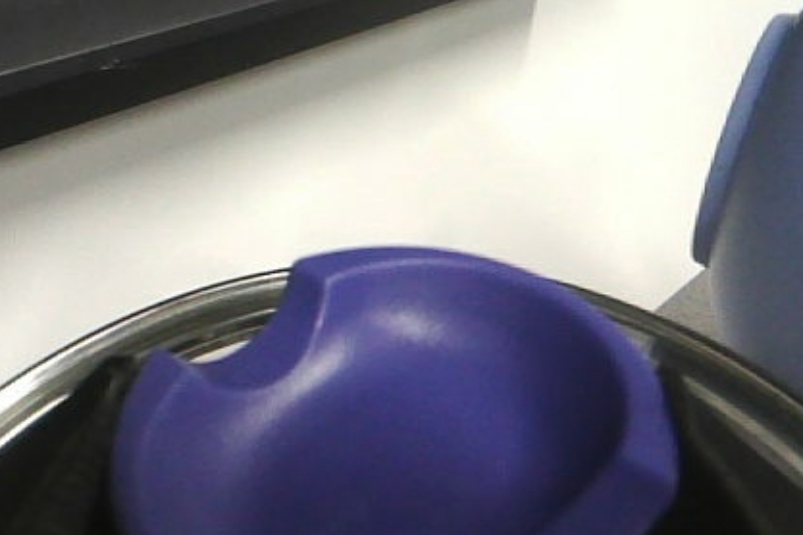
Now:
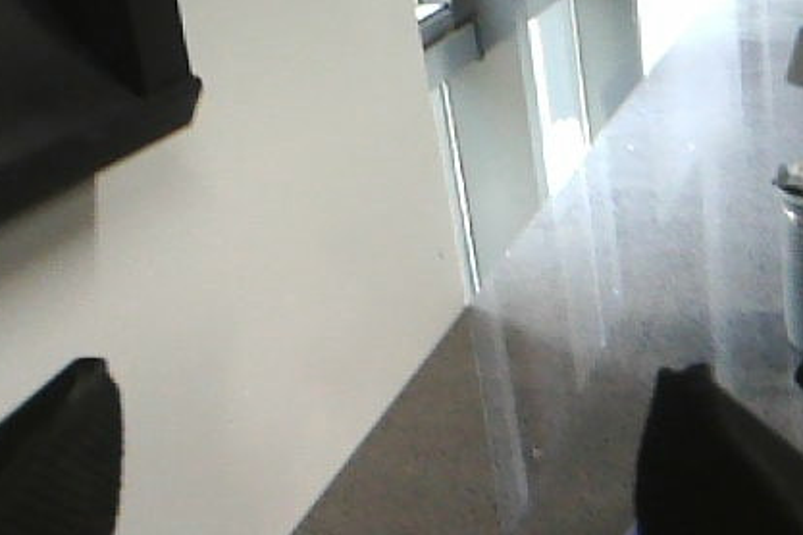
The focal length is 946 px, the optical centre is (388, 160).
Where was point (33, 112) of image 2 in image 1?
out of view
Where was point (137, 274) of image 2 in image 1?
[553, 73]
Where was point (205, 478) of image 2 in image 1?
[565, 272]
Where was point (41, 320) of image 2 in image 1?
[482, 91]
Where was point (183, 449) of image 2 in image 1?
[555, 240]
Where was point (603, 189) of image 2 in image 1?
out of view
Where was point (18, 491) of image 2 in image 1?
on the gripper
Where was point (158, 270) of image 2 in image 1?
[568, 75]
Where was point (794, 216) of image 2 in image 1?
out of view
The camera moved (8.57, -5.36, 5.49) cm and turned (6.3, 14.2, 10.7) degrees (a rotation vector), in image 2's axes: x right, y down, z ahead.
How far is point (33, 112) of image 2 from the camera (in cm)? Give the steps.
In image 1: out of view, so can't triangulate
Estimated depth ≈ 37.5 cm
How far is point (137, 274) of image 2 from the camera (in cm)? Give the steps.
In image 1: (553, 73)
Lens distortion: small
Without the rotation = (553, 73) rotated by (-6.3, -14.2, -10.7) degrees = (309, 171)
Shift in x = 309 - 137 = 172 px
Pixels from centre = 309 - 388 = -79 px
Depth = (focal length * move right - pixels from centre * move ahead) / shift = (946 * 8.57 - (-79) * 5.49) / 172 = (8107.22 - (-433.71)) / 172 = 8540.93 / 172 = 49.7 cm
